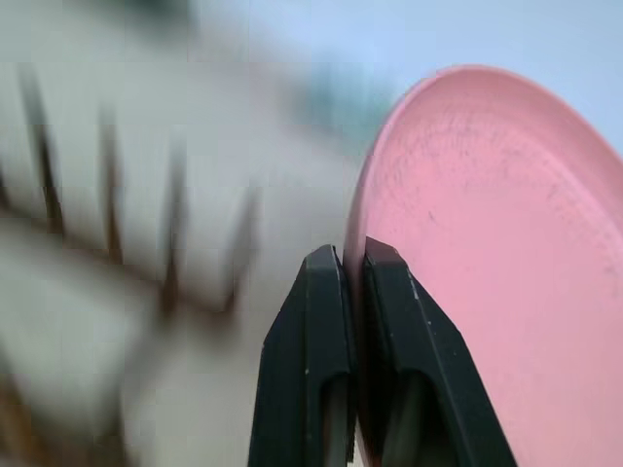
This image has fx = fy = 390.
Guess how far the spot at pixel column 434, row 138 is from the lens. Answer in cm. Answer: 14.5 centimeters.
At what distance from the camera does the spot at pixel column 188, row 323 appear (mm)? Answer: 225 millimeters.
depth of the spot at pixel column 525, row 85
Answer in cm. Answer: 16.2 centimeters.
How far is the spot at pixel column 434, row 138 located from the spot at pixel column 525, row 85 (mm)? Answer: 55 millimeters.
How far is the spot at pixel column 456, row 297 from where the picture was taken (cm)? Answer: 13.3 centimeters.
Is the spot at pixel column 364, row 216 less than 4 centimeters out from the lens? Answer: No.
